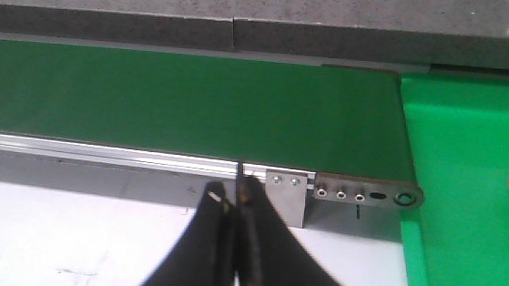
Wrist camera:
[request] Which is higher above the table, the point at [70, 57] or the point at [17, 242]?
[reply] point at [70, 57]
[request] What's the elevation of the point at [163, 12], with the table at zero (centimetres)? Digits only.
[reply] 9.6
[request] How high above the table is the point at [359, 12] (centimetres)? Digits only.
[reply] 9.6
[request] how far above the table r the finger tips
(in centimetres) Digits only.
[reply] 24.1
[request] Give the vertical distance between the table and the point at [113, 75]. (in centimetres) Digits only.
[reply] 7.2
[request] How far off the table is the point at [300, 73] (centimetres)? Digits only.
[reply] 7.3
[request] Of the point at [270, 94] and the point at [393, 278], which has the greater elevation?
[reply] point at [270, 94]
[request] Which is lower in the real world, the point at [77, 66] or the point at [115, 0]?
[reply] point at [77, 66]
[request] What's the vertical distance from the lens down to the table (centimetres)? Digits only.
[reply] 33.7
